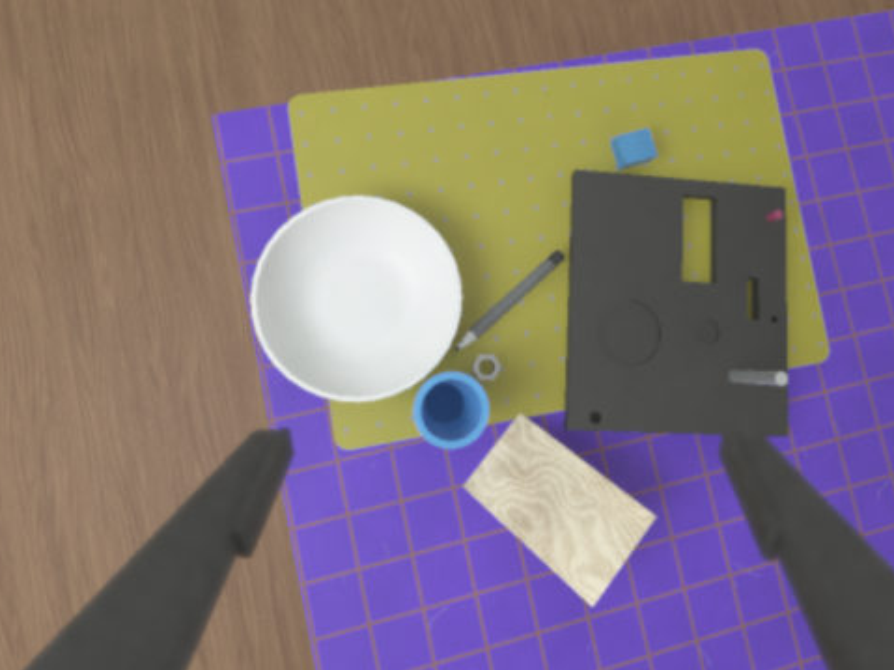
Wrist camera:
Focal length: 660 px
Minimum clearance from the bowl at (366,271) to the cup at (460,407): 0.4cm
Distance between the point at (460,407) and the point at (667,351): 17.0cm
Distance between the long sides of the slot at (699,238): 2.9cm
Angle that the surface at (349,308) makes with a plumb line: 90 degrees
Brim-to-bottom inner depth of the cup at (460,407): 6.8cm
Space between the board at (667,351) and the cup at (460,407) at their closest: 7.4cm
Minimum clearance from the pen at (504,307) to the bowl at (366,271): 2.3cm
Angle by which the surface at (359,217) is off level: 52 degrees
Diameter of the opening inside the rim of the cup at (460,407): 4.1cm
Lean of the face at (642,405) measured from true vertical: 90 degrees
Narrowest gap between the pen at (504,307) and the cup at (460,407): 2.0cm
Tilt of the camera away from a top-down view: 5 degrees
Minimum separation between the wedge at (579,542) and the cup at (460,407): 3.1cm
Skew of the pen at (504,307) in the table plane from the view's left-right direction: 42 degrees
